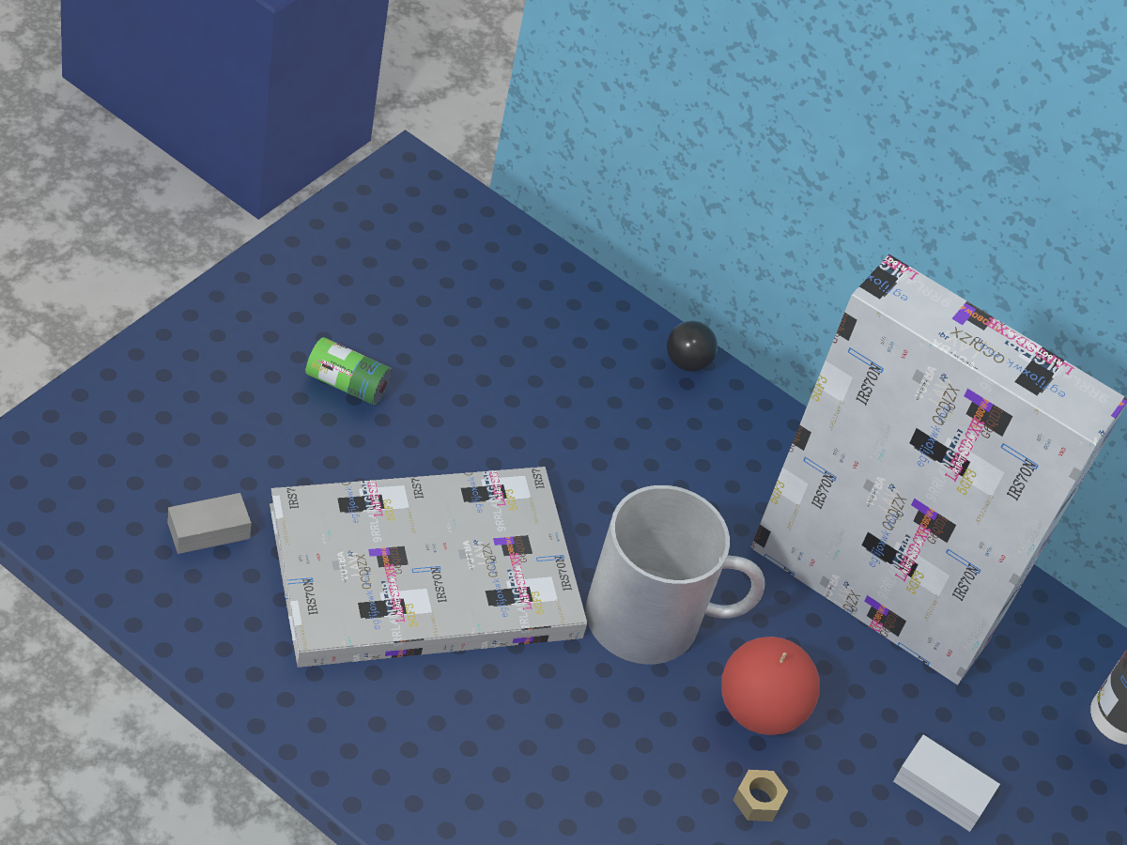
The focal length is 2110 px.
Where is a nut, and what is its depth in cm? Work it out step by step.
Location: (764, 784)
Edge pixels: (748, 820), (772, 771)
Span in the image = √((772 - 748)² + (820 - 771)²) = 55 px
Real span ≈ 4.0 cm
Distance from the camera = focal length · real span / span in the image = 2110 · 4.0 / 55 = 153.5 cm
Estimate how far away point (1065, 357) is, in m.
1.814
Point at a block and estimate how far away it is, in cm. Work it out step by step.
Location: (946, 782)
Edge pixels: (907, 757), (984, 807)
Span in the image = √((984 - 907)² + (807 - 757)²) = 92 px
Real span ≈ 6.5 cm
Distance from the camera = focal length · real span / span in the image = 2110 · 6.5 / 92 = 149.1 cm
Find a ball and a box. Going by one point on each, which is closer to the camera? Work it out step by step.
Ball: pixel (692, 345), depth ≈ 175.4 cm
Box: pixel (931, 467), depth ≈ 150.2 cm
Comparison: 150.2 < 175.4
Closer to the camera: box
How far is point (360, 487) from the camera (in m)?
1.627
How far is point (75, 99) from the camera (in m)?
3.186
